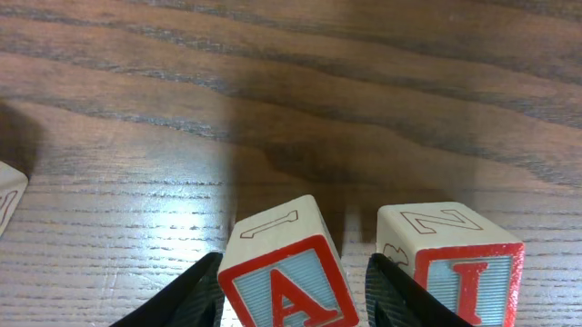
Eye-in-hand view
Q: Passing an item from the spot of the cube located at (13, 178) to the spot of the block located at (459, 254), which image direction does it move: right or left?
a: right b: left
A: a
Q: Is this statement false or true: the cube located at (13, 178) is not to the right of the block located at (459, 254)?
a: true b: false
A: a
